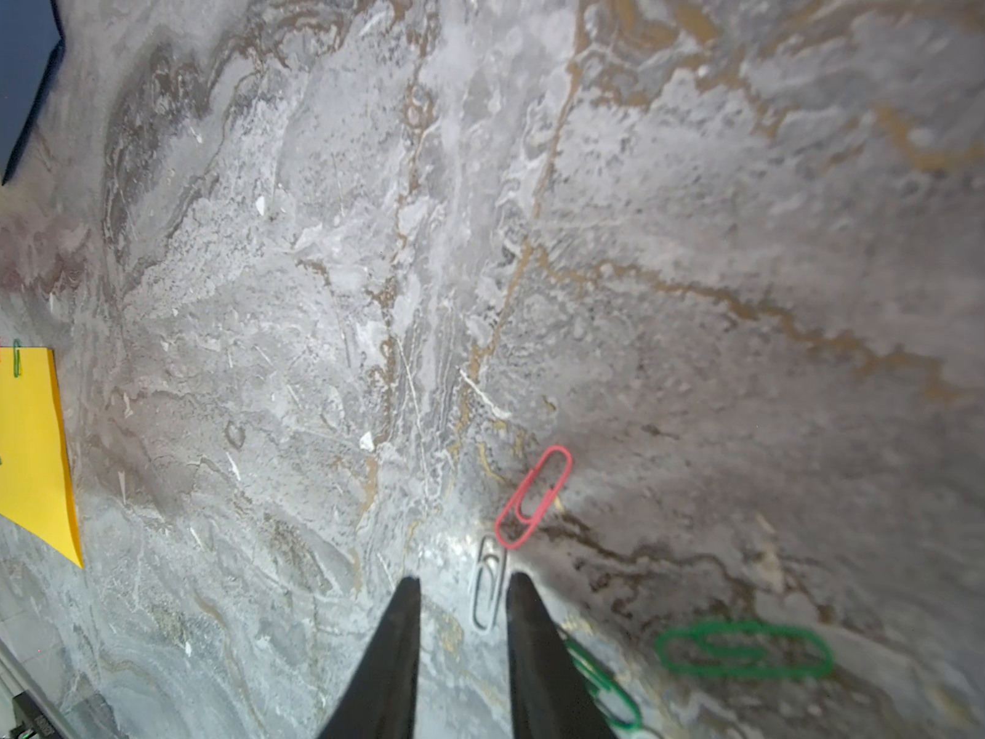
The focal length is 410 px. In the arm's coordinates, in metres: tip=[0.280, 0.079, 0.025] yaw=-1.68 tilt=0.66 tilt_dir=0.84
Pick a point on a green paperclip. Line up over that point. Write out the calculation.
Green paperclip: at (743, 668)
Going straight down, the gripper lands at: (502, 566)
Gap right in the picture ≈ 0.054 m
Gap up in the picture ≈ -0.003 m
Picture right, in the arm's axes = (cos(yaw), sin(yaw)) = (cos(-1.68), sin(-1.68)) = (-0.109, -0.994)
Picture up, in the arm's axes = (-sin(yaw), cos(yaw)) = (0.994, -0.109)
Move = gap right * picture right + gap up * picture up = 0.054 * (-0.109, -0.994) + (-0.003) * (0.994, -0.109) = (-0.009, -0.053) m
Target = tip + move = (0.280, 0.079) + (-0.009, -0.053) = (0.271, 0.026) m
Distance to move = sqrt((-0.009)^2 + (-0.053)^2) = 0.054 m
Already lined up (within 0.02 m)? 0.054 >= 0.02, so no
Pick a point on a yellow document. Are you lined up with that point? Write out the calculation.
Yellow document: at (33, 483)
Going straight down, the gripper lands at: (502, 566)
Gap right in the picture ≈ -0.431 m
Gap up in the picture ≈ -0.067 m, ignoring height (the point only appears above the landing spot because of the viewpoint)
Picture right, in the arm's axes = (cos(yaw), sin(yaw)) = (cos(-1.68), sin(-1.68)) = (-0.109, -0.994)
Picture up, in the arm's axes = (-sin(yaw), cos(yaw)) = (0.994, -0.109)
Move = gap right * picture right + gap up * picture up = -0.431 * (-0.109, -0.994) + (-0.067) * (0.994, -0.109) = (-0.020, 0.436) m
Target = tip + move = (0.280, 0.079) + (-0.020, 0.436) = (0.260, 0.515) m
Distance to move = sqrt((-0.020)^2 + 0.436^2) = 0.436 m
Lined up (within 0.02 m)? 0.436 >= 0.02, so no
